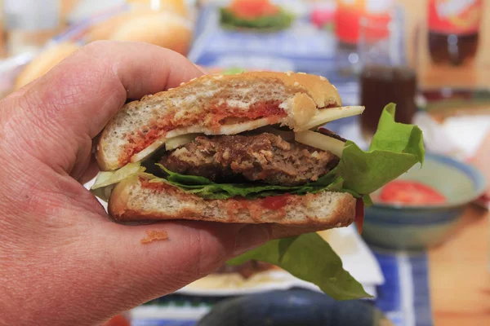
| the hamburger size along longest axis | 13 cm |
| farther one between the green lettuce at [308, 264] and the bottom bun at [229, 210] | The green lettuce |
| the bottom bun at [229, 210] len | 10 cm |
